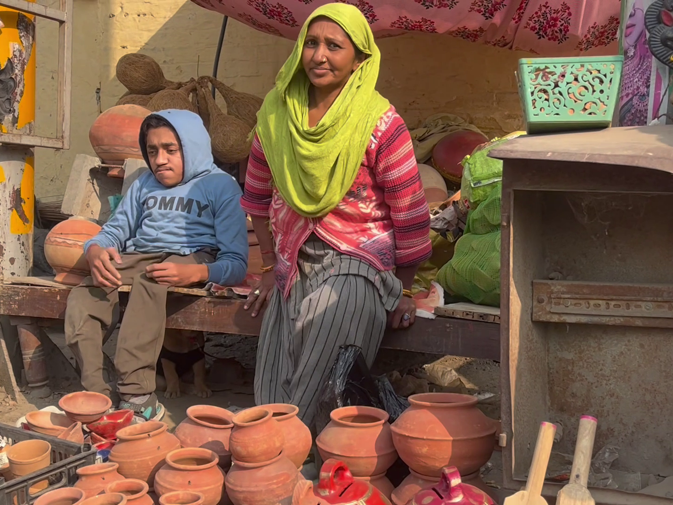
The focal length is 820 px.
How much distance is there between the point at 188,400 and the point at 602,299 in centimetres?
248

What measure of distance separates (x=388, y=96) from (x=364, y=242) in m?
3.55

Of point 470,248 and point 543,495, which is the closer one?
point 543,495

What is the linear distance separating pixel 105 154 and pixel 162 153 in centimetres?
113

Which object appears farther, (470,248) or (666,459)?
(470,248)

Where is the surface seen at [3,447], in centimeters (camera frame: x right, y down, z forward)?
(-121, 71, 299)

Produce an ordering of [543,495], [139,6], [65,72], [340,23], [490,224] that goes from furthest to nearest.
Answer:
[139,6], [65,72], [490,224], [340,23], [543,495]

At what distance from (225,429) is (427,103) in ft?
14.3

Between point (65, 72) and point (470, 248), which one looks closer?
point (470, 248)

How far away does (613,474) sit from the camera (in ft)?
8.56

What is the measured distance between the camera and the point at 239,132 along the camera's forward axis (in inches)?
220

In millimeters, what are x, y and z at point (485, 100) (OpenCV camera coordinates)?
(1179, -1197, 6443)

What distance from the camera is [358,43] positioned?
335 cm

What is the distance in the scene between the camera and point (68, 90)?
15.5 feet

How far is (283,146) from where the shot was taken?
11.4 feet

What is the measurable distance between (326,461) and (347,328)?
1.03 meters

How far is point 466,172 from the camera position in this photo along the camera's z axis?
4156 mm

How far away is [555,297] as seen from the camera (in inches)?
103

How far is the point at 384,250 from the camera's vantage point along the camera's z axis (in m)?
3.47

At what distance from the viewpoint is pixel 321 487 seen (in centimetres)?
221

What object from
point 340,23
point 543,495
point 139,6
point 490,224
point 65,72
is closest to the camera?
point 543,495

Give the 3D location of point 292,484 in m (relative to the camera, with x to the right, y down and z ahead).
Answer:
(-0.14, 0.72, 2.54)

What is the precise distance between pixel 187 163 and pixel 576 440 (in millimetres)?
2594
